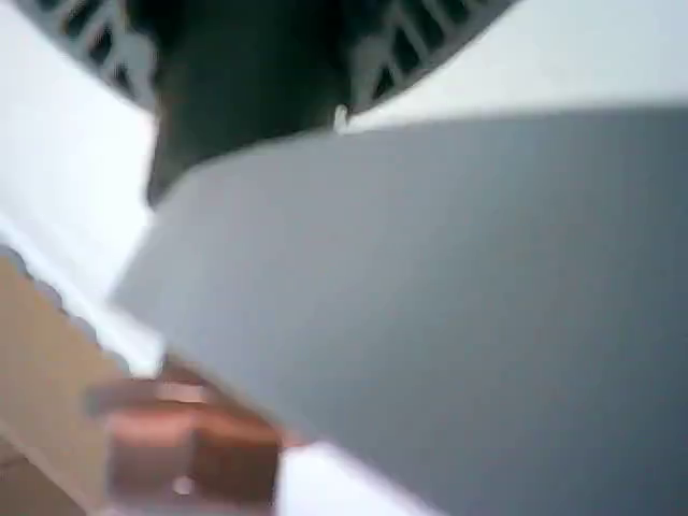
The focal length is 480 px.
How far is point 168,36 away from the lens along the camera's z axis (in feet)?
0.267

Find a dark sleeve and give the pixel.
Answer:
(248, 97)
